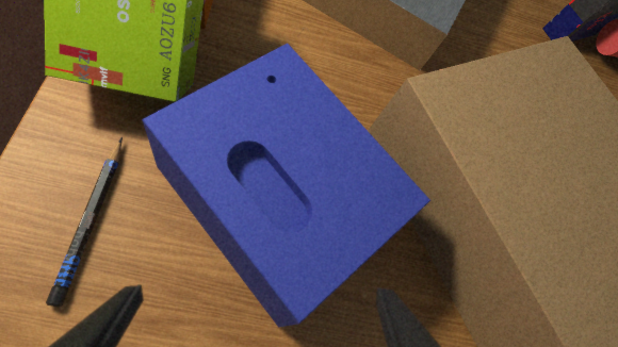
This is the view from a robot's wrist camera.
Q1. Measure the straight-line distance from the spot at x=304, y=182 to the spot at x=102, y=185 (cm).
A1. 11 cm

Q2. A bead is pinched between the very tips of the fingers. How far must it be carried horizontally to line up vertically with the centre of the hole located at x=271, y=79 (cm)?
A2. 11 cm

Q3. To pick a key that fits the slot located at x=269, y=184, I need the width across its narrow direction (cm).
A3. 2 cm

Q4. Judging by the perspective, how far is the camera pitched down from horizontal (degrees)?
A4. 64°

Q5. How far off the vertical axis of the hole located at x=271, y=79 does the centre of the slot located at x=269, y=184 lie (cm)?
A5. 6 cm

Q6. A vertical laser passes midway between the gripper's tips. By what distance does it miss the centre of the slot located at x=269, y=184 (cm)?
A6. 5 cm

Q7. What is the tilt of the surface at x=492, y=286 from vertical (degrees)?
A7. 0°

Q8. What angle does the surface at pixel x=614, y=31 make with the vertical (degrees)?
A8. 0°

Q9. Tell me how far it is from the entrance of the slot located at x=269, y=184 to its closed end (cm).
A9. 1 cm

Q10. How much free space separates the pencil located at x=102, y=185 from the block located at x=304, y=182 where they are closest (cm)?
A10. 2 cm

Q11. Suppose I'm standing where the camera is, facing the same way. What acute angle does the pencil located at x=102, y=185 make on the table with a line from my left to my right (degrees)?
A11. 82°

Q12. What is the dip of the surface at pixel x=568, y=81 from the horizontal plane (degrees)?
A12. 0°

